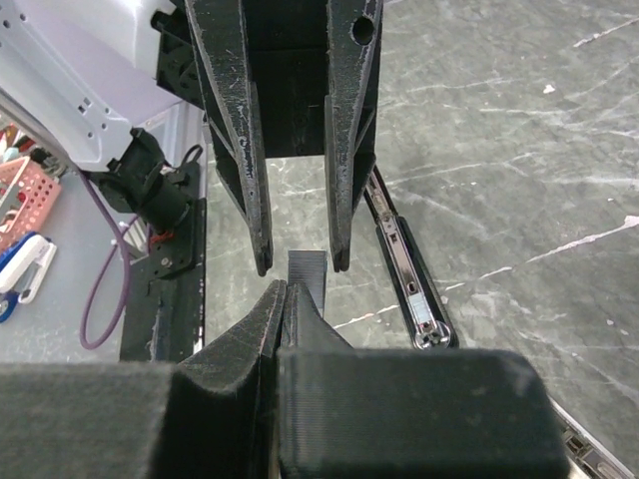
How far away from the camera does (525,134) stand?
0.44 m

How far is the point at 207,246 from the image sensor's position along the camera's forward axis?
0.56 meters

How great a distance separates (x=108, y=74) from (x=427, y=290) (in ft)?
2.16

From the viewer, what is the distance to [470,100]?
0.50 meters

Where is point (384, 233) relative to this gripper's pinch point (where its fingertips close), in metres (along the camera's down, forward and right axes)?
(-0.024, 0.271, 0.073)

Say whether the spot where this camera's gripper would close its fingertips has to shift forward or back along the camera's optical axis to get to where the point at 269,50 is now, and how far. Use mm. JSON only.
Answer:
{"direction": "forward", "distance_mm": 26}

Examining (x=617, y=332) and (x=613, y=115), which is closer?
(x=617, y=332)

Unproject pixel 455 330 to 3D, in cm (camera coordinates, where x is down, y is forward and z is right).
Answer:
(7.7, 36.8, 11.4)

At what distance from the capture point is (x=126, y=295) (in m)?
0.56

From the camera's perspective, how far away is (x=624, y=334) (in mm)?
316

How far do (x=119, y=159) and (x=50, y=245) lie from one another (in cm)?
32.4

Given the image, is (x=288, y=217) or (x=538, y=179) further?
(x=288, y=217)

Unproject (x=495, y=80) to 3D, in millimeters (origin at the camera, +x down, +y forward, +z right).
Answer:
(-182, 499, 202)

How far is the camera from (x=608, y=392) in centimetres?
30.2

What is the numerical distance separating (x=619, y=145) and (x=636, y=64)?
105 mm

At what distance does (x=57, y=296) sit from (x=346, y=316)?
1.546ft

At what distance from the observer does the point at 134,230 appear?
633 mm

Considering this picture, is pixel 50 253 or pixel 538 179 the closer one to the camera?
pixel 538 179

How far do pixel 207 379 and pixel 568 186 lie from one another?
430mm

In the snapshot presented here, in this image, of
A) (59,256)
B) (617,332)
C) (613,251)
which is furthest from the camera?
(59,256)

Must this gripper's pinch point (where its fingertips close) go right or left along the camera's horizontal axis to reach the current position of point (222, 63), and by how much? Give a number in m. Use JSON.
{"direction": "left", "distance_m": 0.023}

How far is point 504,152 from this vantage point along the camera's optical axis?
442 mm

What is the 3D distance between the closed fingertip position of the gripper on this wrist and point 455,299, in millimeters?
268

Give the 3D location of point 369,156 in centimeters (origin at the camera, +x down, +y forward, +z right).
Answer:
(-3.8, 19.8, 2.3)

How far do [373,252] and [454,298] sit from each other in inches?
3.76

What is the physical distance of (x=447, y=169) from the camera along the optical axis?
460 millimetres

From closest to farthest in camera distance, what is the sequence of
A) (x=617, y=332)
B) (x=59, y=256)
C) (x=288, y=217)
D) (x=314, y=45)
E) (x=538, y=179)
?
(x=314, y=45) < (x=617, y=332) < (x=538, y=179) < (x=288, y=217) < (x=59, y=256)
